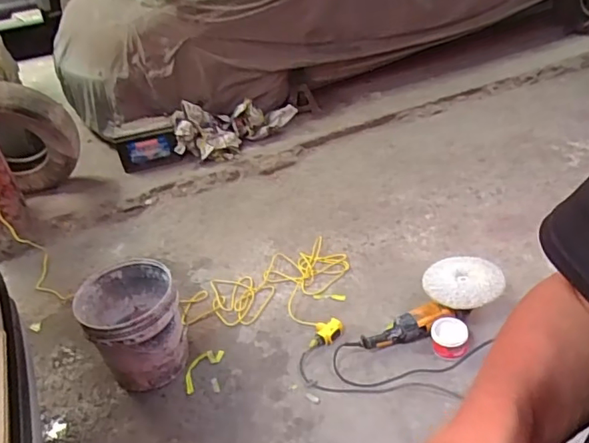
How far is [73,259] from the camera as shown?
2.212 meters

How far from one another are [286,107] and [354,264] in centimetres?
106.7

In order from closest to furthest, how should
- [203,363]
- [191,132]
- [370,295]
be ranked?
[203,363]
[370,295]
[191,132]

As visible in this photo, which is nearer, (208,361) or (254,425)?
(254,425)

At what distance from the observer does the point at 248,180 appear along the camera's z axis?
2523mm

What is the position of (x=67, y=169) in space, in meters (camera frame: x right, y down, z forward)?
(-1.014, -0.234, 2.385)

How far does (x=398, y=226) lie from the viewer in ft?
7.104

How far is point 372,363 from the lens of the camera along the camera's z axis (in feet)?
5.352

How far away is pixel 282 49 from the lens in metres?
2.779

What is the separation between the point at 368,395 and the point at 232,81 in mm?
1688

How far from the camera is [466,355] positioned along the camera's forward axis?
1.593 m

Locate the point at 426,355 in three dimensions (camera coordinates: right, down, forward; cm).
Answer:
(40.0, 40.6, 162.3)

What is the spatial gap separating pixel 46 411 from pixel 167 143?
130.7 centimetres

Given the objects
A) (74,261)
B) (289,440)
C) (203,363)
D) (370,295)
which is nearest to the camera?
(289,440)

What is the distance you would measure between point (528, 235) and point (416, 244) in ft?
1.345

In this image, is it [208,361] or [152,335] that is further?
[208,361]

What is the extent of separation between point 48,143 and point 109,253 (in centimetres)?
56.2

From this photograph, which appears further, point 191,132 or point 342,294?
point 191,132

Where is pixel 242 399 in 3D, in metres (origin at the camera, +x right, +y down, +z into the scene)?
(-0.155, 0.529, 1.583)

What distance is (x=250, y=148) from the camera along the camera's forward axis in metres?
2.666

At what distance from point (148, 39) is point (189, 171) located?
2.097ft

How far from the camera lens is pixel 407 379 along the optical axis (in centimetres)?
157.1

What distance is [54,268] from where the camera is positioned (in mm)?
2192
